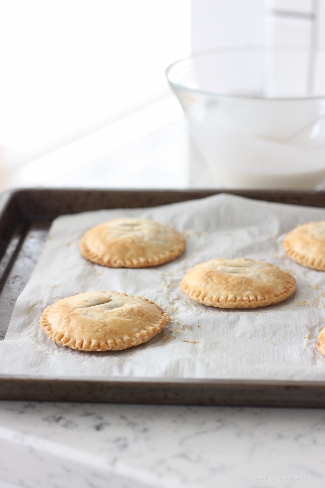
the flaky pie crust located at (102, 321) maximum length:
11.2cm
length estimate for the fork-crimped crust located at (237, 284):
10.8cm
